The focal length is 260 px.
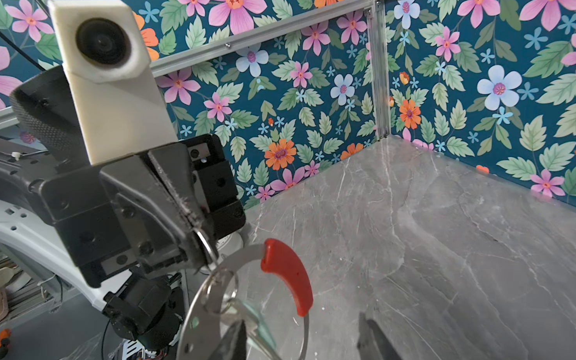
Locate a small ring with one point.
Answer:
[203,240]

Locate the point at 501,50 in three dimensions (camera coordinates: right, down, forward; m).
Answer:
(0.431, -0.247, 0.512)

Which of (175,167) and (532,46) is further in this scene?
(532,46)

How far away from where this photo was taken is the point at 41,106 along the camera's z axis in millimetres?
201

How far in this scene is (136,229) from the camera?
15.1 centimetres

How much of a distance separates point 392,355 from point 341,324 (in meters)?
0.40

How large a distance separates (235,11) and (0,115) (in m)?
0.50

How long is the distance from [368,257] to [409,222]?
0.13 m

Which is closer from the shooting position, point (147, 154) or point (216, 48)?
point (147, 154)

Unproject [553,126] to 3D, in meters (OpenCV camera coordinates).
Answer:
(0.508, -0.097, 0.476)

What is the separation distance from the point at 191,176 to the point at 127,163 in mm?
38

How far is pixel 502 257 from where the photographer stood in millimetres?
435

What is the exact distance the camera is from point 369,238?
0.55 m

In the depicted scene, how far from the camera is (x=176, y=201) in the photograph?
0.12 m

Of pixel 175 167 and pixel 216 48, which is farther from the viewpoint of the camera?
pixel 216 48

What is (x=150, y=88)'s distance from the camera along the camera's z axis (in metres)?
0.17

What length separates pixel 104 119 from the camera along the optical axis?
155mm

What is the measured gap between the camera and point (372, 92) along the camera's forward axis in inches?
34.50
